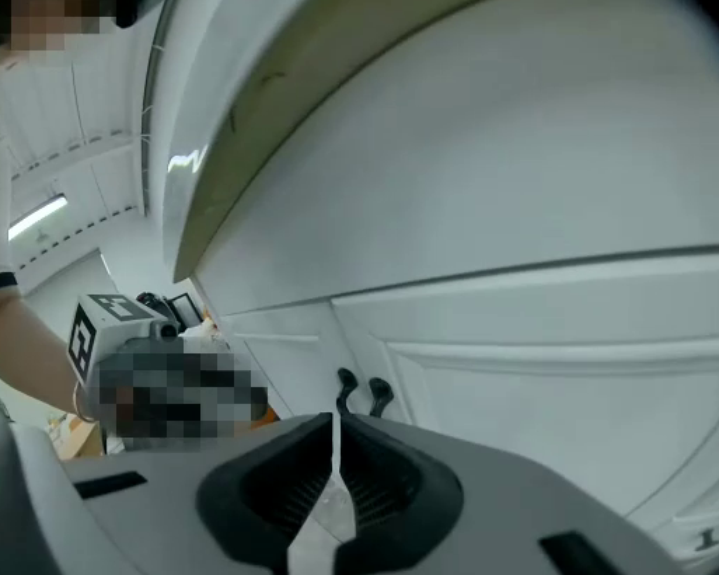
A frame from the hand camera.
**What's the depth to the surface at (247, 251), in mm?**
approximately 169mm

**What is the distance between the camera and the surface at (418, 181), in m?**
approximately 0.077m

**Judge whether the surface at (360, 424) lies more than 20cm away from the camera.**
no

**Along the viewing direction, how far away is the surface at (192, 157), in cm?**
approximately 9.2cm

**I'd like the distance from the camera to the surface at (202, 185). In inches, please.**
approximately 4.2in

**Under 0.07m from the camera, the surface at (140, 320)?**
no

